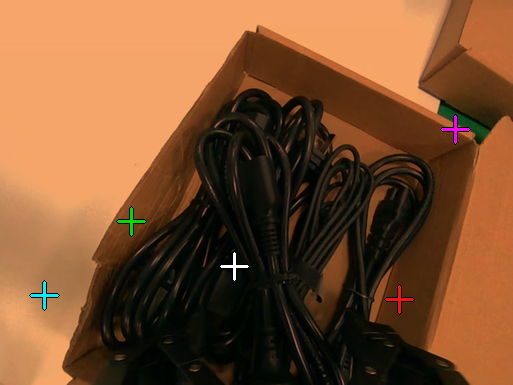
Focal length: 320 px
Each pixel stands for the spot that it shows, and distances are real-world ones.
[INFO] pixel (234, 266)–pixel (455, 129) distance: 18.2 centimetres.
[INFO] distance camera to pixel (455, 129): 22.2 centimetres.
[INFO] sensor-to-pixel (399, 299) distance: 22.4 centimetres.
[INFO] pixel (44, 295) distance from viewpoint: 21.2 centimetres.
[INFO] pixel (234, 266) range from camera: 19.9 centimetres.
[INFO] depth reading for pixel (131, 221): 18.6 centimetres.
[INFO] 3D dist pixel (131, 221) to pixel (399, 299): 19.0 centimetres.
